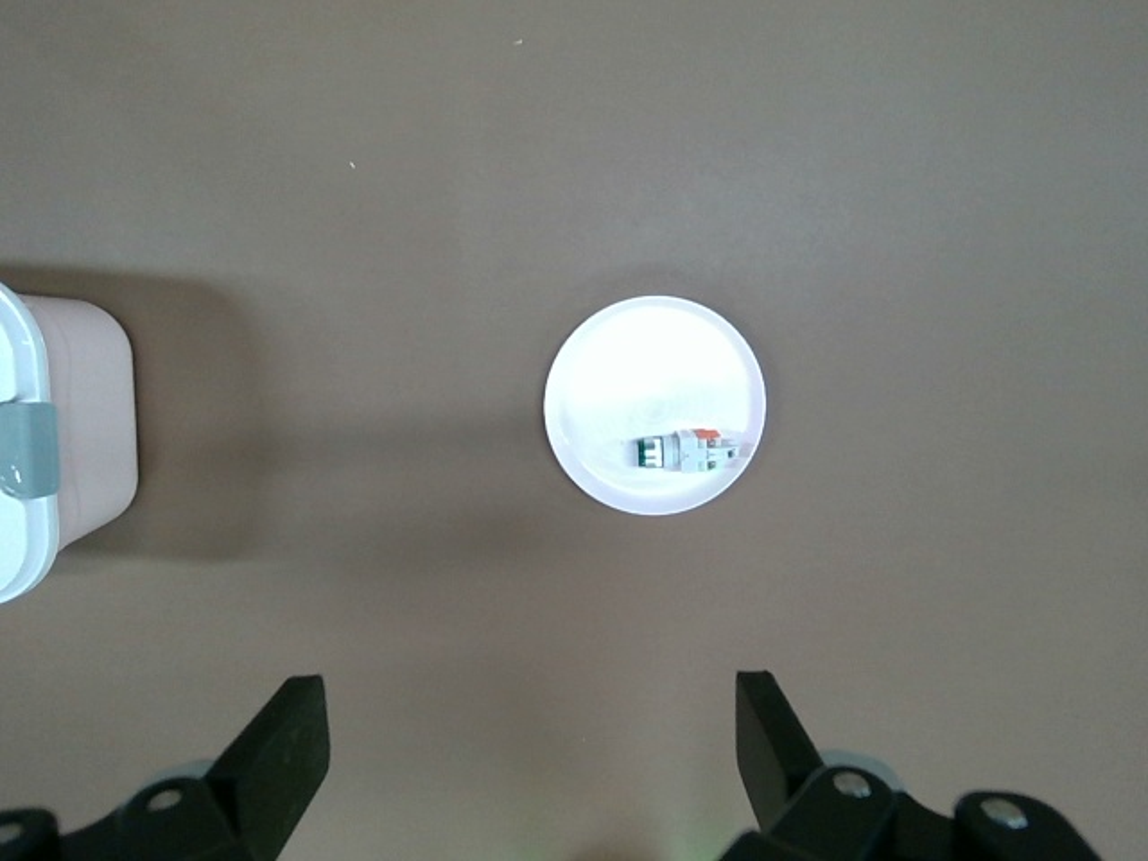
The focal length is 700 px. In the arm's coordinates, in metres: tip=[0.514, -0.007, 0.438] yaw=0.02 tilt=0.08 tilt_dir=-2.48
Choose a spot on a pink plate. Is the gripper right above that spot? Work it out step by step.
Pink plate: at (619, 359)
Where the gripper would land: (591, 421)
Error right in the picture: about 0.024 m
Error up in the picture: about 0.052 m
Picture right, in the arm's axes = (cos(yaw), sin(yaw)) = (cos(0.02), sin(0.02)) = (1.000, 0.020)
Picture up, in the arm's axes = (-sin(yaw), cos(yaw)) = (-0.020, 1.000)
Move = error right * picture right + error up * picture up = 0.024 * (1.000, 0.020) + 0.052 * (-0.020, 1.000) = (0.023, 0.052) m
Target = tip + move = (0.514, -0.007) + (0.023, 0.052) = (0.537, 0.045) m
Length of the move = sqrt(0.023^2 + 0.052^2) = 0.057 m
Lined up (within 0.02 m)? 0.057 >= 0.02, so no
